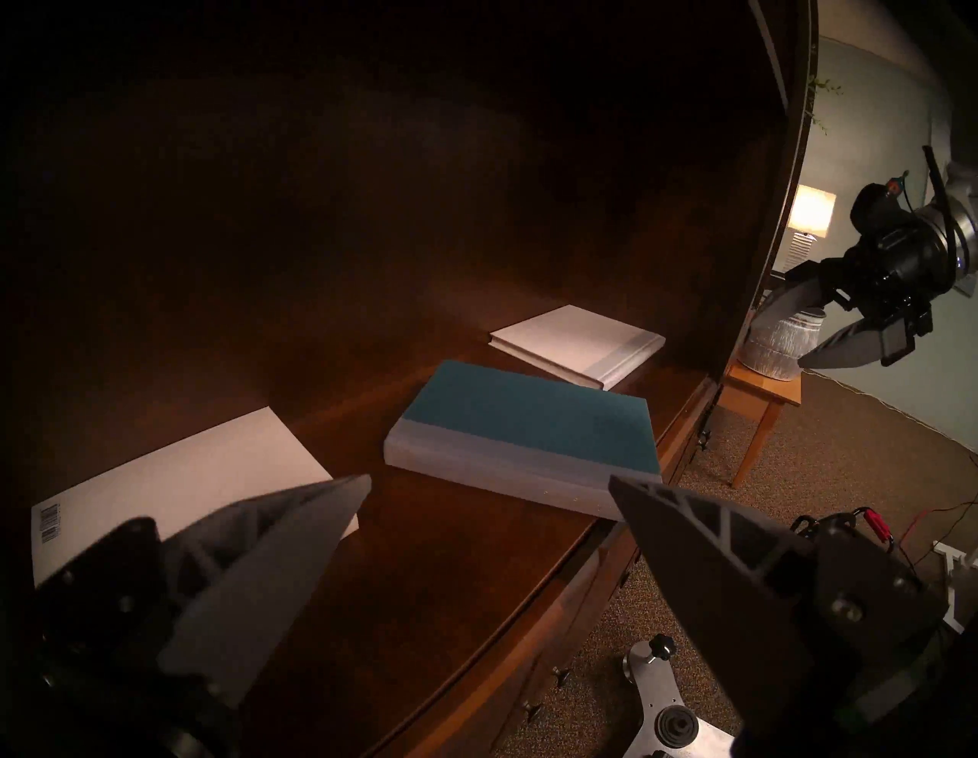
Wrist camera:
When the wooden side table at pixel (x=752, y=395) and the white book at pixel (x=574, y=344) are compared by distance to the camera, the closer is the white book.
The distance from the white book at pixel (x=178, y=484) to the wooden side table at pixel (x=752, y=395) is 1.57 m.
